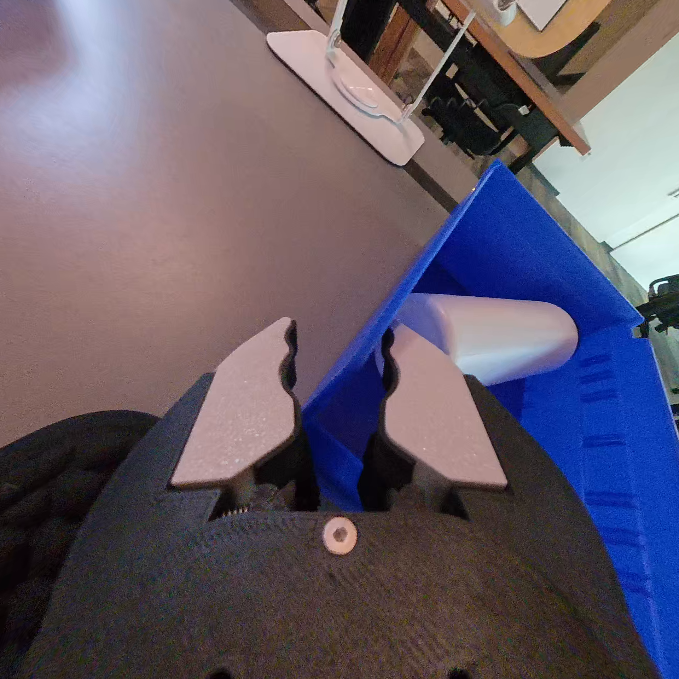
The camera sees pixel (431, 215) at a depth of 37 cm.
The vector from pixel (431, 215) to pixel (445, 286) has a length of 12 cm.
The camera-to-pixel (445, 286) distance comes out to 32 cm.
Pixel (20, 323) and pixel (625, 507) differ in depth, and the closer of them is pixel (20, 323).
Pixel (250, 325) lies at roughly 19 cm from the camera.
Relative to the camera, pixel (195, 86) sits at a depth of 25 cm.
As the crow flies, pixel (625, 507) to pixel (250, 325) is 26 cm.
